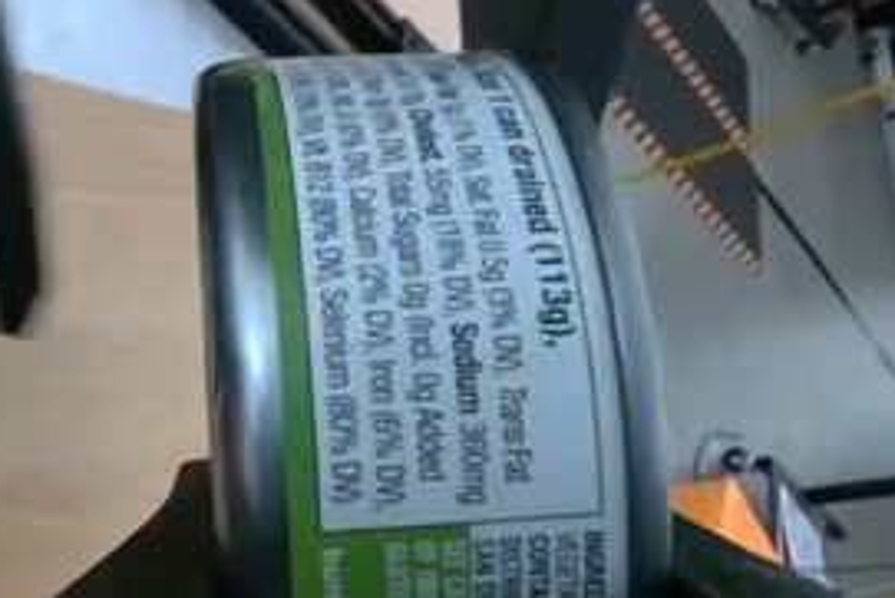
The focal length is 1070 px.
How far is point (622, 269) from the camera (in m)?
0.087
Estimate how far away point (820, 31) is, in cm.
447.2
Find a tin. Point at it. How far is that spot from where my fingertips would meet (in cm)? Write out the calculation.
Where the fingertips would meet: at (420, 516), depth ≈ 10.9 cm
Tin: at (424, 299), depth ≈ 8.5 cm
Forward = object depth - fingertip depth = 8.5 - 10.9 = -2.4 cm
Right of the fingertips ≈ -0.2 cm
Down from the fingertips ≈ -2.1 cm
Distance = sqrt(forward^2 + right^2 + down^2) = sqrt((-2.4)^2 + (-0.2)^2 + (-2.1)^2) = 3.2 cm
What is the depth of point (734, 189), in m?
3.463
